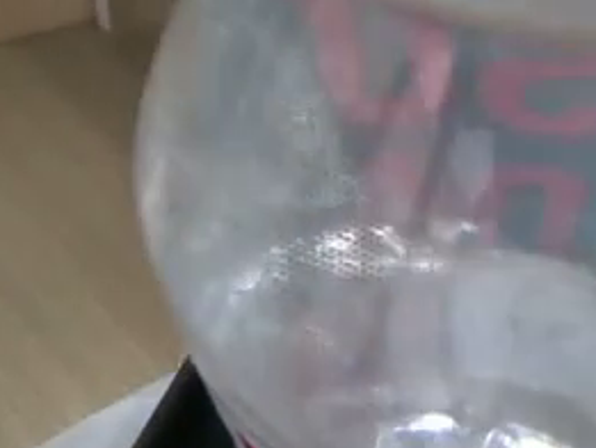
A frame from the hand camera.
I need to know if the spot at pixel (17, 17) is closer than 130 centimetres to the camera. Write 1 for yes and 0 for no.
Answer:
1
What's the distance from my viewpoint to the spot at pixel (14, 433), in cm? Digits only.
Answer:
37.0
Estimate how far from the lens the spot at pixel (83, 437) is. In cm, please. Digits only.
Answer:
32.9
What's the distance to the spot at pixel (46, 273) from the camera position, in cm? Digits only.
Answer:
44.0
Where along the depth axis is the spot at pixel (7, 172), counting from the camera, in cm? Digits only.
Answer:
49.0
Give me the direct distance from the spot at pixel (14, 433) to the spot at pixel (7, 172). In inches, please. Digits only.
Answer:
7.2
